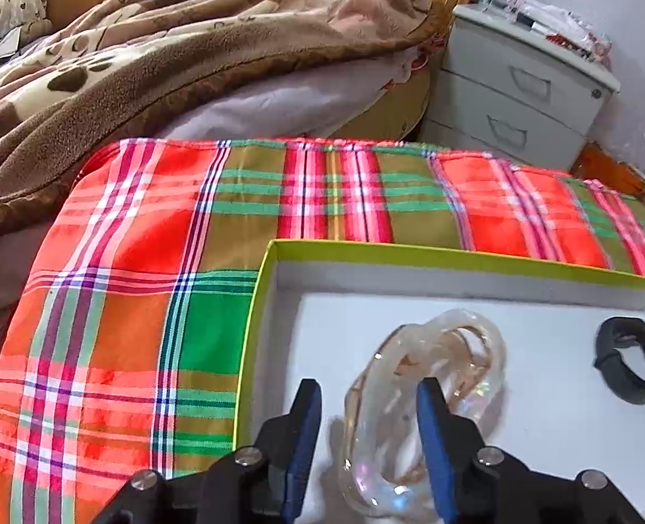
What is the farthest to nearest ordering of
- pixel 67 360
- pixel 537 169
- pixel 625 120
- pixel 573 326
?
pixel 625 120
pixel 537 169
pixel 573 326
pixel 67 360

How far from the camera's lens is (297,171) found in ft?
0.79

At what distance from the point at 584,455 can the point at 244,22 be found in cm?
58.0

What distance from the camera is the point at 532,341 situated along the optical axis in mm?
166

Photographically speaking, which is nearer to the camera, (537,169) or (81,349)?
(81,349)

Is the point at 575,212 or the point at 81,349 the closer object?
the point at 81,349

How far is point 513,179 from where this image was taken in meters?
0.25

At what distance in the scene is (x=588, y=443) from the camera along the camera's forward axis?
0.417 feet

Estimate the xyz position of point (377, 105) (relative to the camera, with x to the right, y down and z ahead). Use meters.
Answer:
(0.095, -0.297, 0.617)

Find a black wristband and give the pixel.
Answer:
(632,362)

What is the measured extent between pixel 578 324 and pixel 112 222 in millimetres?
300

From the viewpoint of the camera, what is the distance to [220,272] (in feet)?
0.60

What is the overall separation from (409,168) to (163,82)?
11.67 inches

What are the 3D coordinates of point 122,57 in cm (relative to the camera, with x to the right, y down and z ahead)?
(-37.4, -37.8, 49.0)

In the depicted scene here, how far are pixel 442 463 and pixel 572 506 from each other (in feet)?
0.12

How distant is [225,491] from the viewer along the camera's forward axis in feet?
0.21

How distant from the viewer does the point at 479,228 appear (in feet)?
0.69

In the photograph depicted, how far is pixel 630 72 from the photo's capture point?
2.291 ft

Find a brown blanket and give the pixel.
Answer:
(113,69)
